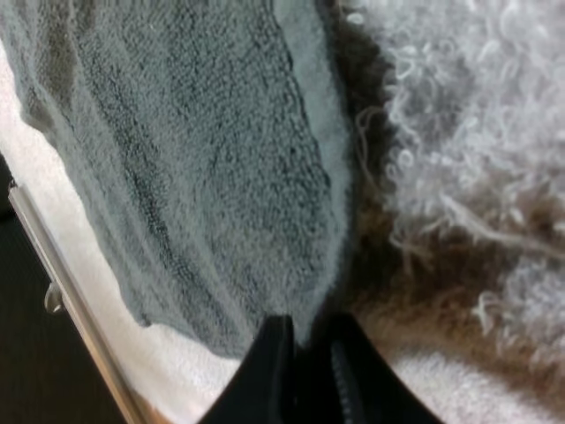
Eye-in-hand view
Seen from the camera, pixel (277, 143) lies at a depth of 4.8 in.
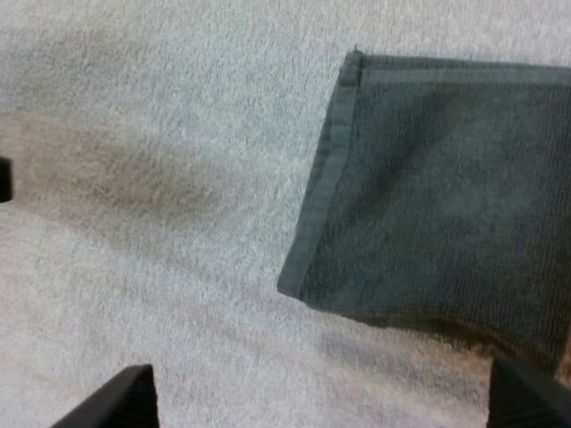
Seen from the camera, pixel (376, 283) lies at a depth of 12.2 in.
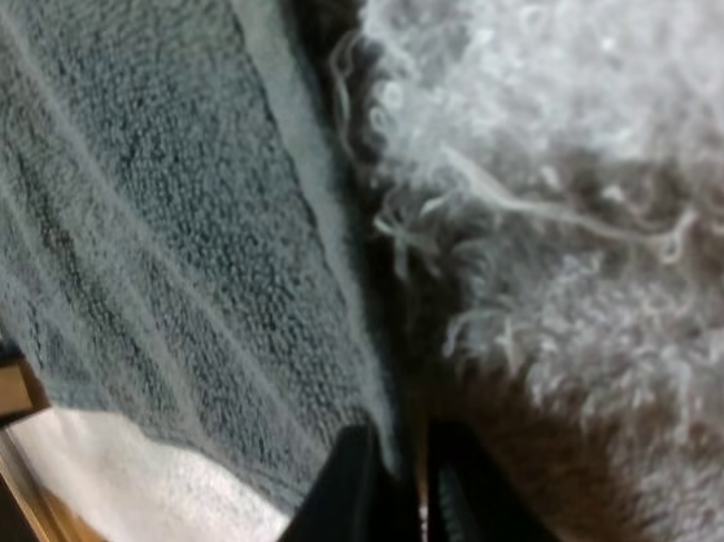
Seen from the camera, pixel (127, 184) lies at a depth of 6.1 in.
